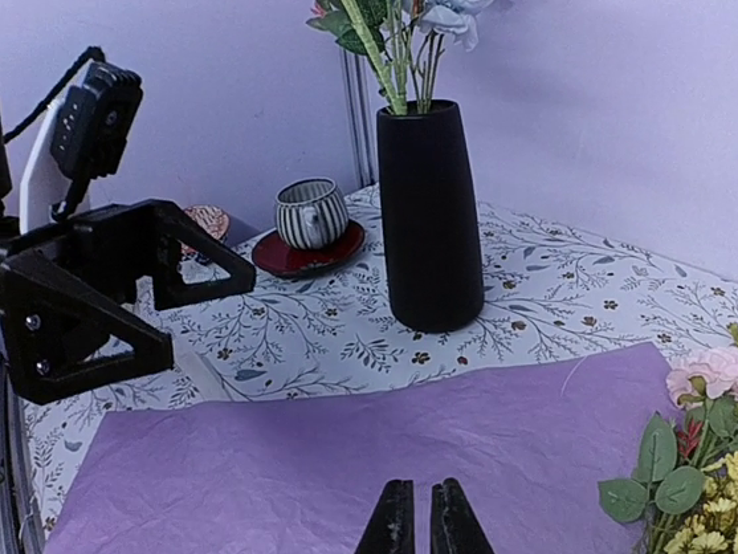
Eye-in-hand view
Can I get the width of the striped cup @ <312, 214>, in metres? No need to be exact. To grasp the striped cup @ <312, 214>, the gripper must open about 0.09m.
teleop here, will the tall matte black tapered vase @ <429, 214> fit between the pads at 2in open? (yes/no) no
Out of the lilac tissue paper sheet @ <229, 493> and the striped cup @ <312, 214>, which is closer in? Between the lilac tissue paper sheet @ <229, 493> and the striped cup @ <312, 214>, the one more in the foreground is the lilac tissue paper sheet.
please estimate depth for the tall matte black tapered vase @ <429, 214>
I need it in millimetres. Looking through the camera, the tall matte black tapered vase @ <429, 214> is about 380mm away.
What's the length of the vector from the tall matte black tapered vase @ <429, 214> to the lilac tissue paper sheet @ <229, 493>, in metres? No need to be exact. Measured in 3D, the distance from the tall matte black tapered vase @ <429, 214> to the lilac tissue paper sheet @ <229, 493> is 0.28m.
